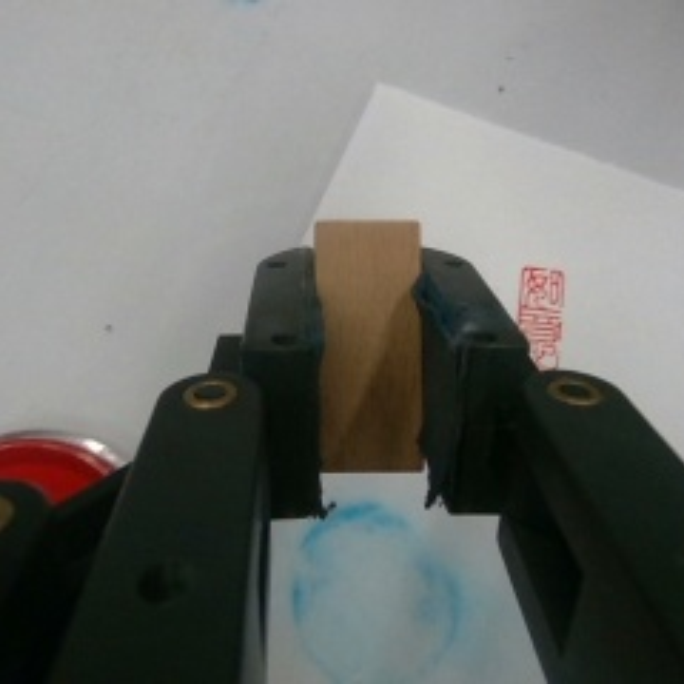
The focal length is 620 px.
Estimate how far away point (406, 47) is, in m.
0.217
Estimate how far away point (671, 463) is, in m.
0.065
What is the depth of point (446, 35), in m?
0.217
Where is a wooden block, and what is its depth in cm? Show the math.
Position in the image: (366, 249)
Edge pixels: (367, 223), (367, 471)
Size in pixels = 471 − 223 = 248 px
Actual size ≈ 4.0 cm
Depth = focal length × actual size / size in pixels = 620 × 4.0 / 248 = 10.0 cm
